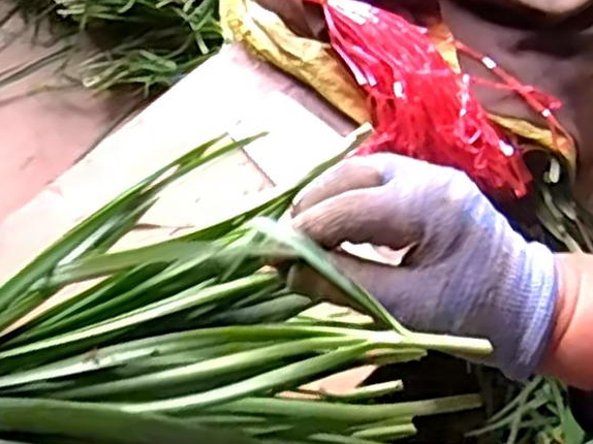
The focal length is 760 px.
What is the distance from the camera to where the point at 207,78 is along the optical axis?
780 mm

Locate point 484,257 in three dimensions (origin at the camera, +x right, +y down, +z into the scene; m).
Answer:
(0.083, 0.016, 0.332)

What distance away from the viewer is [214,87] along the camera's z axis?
0.776 m

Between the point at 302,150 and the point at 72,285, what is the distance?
15.22 inches

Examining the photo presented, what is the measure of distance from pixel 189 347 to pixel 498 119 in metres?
0.437

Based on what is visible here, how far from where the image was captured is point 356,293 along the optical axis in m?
0.342

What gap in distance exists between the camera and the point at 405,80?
66.5 centimetres

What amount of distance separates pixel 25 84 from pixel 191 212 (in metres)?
0.552

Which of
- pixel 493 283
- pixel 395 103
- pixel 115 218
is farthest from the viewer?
pixel 395 103

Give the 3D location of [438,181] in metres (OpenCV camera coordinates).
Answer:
(0.064, -0.018, 0.340)

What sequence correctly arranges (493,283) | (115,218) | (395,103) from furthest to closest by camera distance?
(395,103), (115,218), (493,283)

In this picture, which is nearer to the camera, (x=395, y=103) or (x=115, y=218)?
(x=115, y=218)

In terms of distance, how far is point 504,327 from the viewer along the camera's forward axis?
33.7 cm

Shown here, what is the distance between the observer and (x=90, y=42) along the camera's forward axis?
1.134 meters

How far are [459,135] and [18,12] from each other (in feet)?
2.706

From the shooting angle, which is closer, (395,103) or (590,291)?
(590,291)

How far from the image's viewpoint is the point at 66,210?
2.536 feet

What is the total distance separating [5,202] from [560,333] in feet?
3.031

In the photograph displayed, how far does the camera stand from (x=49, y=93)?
1.146 m

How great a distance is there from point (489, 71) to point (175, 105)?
1.036 feet

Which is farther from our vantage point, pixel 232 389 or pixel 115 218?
pixel 115 218

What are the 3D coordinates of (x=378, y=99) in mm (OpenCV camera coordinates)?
(75, -112, 684)

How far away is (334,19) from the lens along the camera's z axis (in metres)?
0.695
